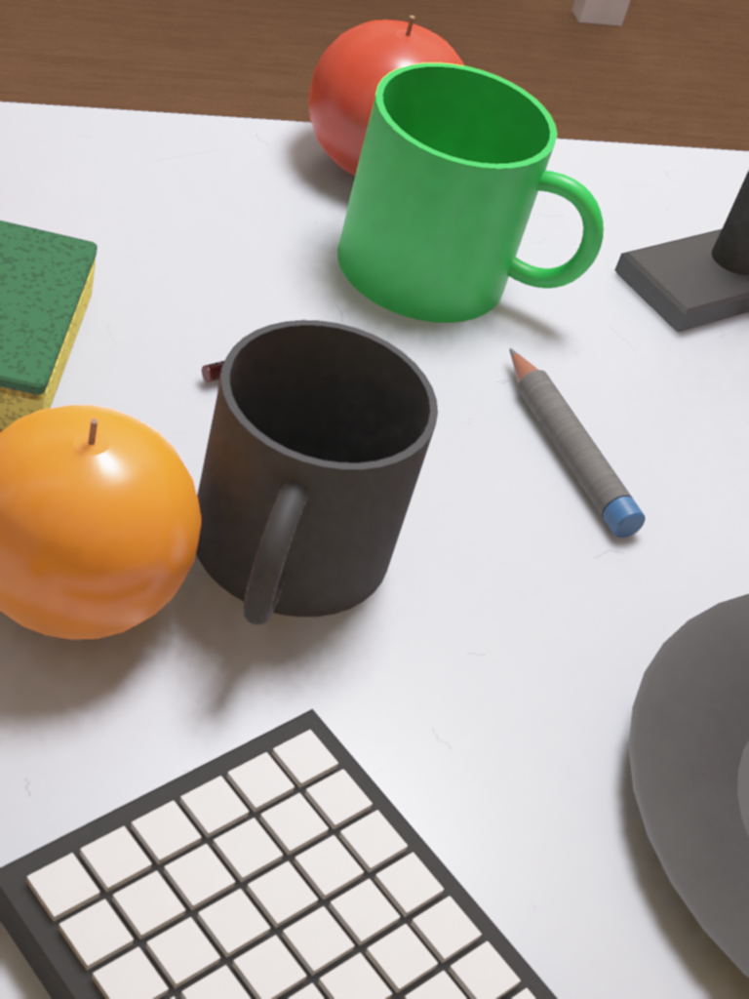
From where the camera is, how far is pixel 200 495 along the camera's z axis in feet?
1.99

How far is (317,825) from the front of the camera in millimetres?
523

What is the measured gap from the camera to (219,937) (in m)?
0.49

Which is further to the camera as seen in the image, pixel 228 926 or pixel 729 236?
pixel 729 236

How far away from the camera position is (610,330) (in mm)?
782

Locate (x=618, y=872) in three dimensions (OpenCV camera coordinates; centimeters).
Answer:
(8.6, 13.1, 55.7)

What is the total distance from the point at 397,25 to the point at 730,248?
202mm

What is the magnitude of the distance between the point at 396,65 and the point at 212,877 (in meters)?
0.43

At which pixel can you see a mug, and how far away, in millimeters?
(327, 503), 564 millimeters

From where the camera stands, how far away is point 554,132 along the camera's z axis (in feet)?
2.39

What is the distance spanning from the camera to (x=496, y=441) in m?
0.70

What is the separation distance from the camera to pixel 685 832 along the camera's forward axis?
1.832 feet

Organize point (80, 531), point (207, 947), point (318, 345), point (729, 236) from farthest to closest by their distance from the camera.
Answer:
point (729, 236)
point (318, 345)
point (80, 531)
point (207, 947)

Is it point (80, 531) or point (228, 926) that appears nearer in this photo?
point (228, 926)

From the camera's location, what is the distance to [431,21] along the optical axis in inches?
97.40

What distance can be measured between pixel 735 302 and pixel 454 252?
16.5 centimetres

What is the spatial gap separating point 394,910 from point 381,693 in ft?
0.34

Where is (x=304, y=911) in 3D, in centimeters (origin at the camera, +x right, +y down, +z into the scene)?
(-2.2, 13.1, 50.3)
